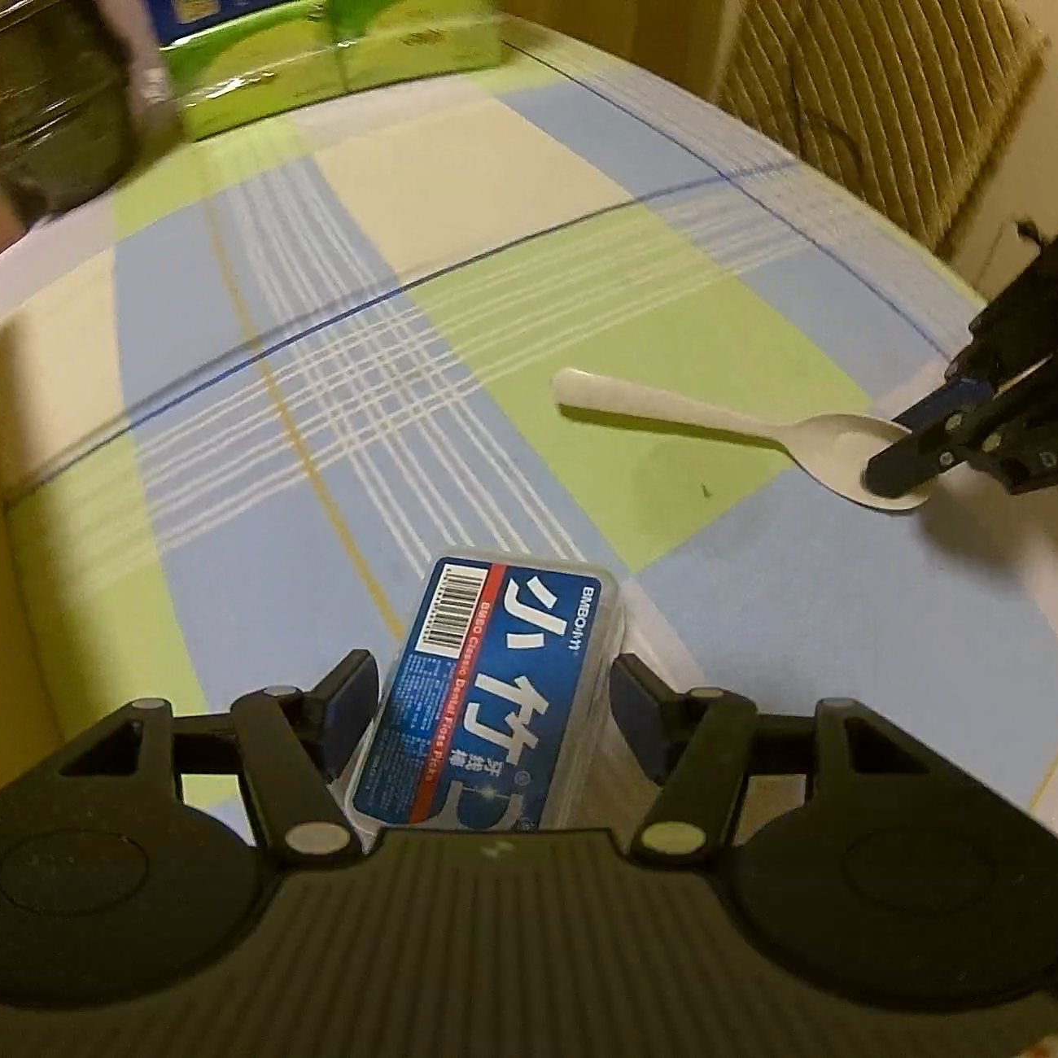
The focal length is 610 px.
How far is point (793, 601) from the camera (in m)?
0.19
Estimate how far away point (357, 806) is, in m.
0.13
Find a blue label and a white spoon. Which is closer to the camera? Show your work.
Blue label: at (483, 688), depth: about 14.2 cm
White spoon: at (836, 446), depth: about 22.1 cm
Depths: 14.2 < 22.1
Answer: blue label
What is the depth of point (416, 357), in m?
0.25
